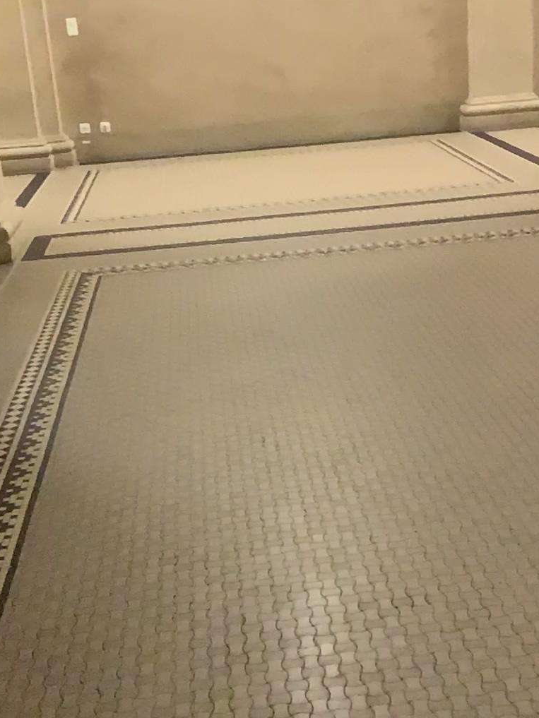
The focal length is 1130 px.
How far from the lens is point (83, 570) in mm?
2875

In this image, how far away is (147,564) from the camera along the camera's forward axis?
2881 millimetres

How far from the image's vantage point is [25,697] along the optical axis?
2363 millimetres

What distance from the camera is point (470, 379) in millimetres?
3967

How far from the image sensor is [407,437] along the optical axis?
351 centimetres

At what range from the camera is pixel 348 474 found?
3283 millimetres

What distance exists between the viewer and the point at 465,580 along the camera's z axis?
267 centimetres

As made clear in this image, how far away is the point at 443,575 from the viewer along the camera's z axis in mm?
2697

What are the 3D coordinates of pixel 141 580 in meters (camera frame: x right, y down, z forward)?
(-0.32, 0.55, 2.80)

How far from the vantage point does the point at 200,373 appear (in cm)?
424

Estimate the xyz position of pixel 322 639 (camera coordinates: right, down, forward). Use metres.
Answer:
(0.12, 0.62, 2.48)
